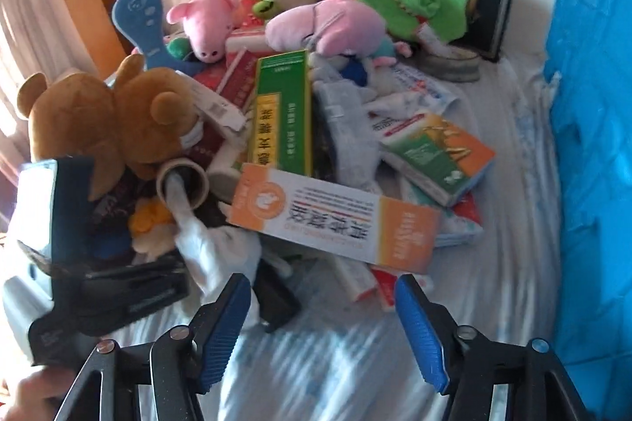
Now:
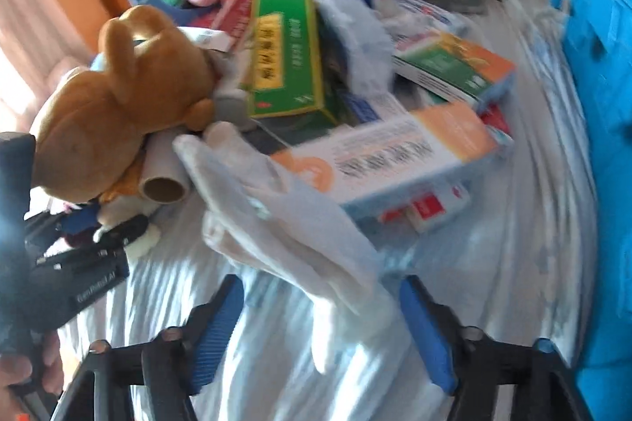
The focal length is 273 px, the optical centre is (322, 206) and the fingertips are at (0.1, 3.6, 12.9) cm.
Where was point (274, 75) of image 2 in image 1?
[269, 161]
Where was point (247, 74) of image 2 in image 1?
[243, 152]
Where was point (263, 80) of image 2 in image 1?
[258, 165]
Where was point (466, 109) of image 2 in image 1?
[429, 214]
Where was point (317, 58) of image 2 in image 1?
[310, 149]
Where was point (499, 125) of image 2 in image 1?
[470, 214]
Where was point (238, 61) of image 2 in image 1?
[238, 135]
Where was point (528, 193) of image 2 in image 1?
[490, 278]
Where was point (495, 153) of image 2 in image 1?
[461, 241]
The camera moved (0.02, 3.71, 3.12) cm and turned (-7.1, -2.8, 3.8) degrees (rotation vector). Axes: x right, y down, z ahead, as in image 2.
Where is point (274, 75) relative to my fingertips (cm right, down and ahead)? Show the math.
Same point in image 1: (269, 161)
Lens distortion: too large to triangulate
Estimated depth: about 18.6 cm
Right of the camera: about -3.6 cm
Down from the camera: about -9.8 cm
Offset = (right, down, depth) - fingertips = (-3.6, -9.8, 18.6) - (0.1, 3.6, 12.9) = (-3.7, -13.4, 5.7) cm
Between the fingers? no
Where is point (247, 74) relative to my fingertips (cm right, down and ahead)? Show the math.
Same point in image 1: (243, 152)
Lens distortion: too large to triangulate
Estimated depth: about 20.0 cm
Right of the camera: about -6.2 cm
Down from the camera: about -10.9 cm
Offset = (right, down, depth) - fingertips = (-6.2, -10.9, 20.0) - (0.1, 3.6, 12.9) = (-6.3, -14.5, 7.1) cm
Between the fingers? no
